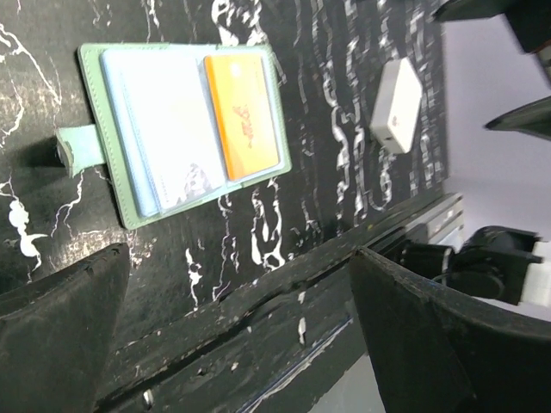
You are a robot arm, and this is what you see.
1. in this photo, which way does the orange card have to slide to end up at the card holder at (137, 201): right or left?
Left
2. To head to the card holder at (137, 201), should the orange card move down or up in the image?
Down
